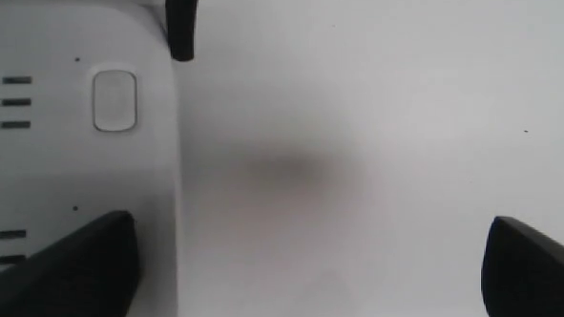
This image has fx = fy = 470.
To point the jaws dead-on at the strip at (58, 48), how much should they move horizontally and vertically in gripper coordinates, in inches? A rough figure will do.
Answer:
left 3 inches and up 2 inches
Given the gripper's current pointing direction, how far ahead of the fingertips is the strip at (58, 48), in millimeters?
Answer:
approximately 33 millimeters
